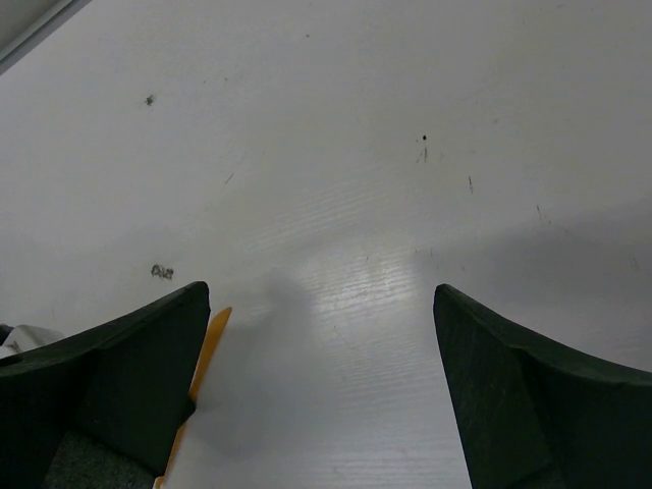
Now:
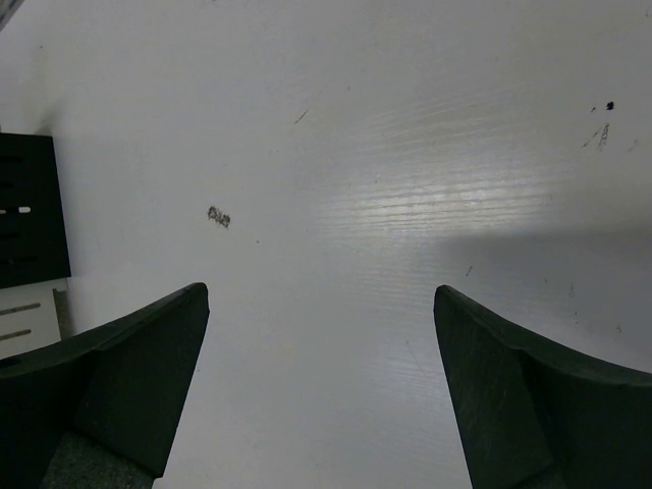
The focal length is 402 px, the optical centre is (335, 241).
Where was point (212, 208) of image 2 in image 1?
[155, 266]
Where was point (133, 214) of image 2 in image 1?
[69, 293]
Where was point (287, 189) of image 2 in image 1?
[223, 234]
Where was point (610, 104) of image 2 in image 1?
[424, 136]
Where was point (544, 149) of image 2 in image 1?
[396, 168]
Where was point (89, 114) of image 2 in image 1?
[17, 211]
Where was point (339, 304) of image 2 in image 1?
[277, 314]
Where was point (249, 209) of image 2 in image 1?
[190, 258]
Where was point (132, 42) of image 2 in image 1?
[70, 143]
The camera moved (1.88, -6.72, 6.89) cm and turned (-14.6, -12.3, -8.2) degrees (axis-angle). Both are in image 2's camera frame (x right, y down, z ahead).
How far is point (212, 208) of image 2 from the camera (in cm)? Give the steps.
Same point in image 1: (155, 266)
Lens distortion: small
Without the rotation = (155, 266) rotated by (14.6, 12.3, 8.2) degrees = (254, 145)
Disparity in y = 145 − 208 = -63 px
Pixels from centre = 145 − 241 = -96 px
Depth = (focal length × move down − pixels from centre × move ahead) ÷ disparity = (402 × (-6.72) − (-96) × 6.89) ÷ (-63) = (-2701.44 − (-661.44)) ÷ (-63) = -2040 ÷ (-63) = 32.4 cm
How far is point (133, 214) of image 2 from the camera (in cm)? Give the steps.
Same point in image 1: (69, 293)
Lens distortion: small
Without the rotation = (69, 293) rotated by (14.6, 12.3, 8.2) degrees = (180, 161)
Disparity in y = 161 − 214 = -53 px
Pixels from centre = 161 − 241 = -80 px
Depth = (focal length × move down − pixels from centre × move ahead) ÷ disparity = (402 × (-6.72) − (-80) × 6.89) ÷ (-53) = (-2701.44 − (-551.2)) ÷ (-53) = -2150.24 ÷ (-53) = 40.6 cm
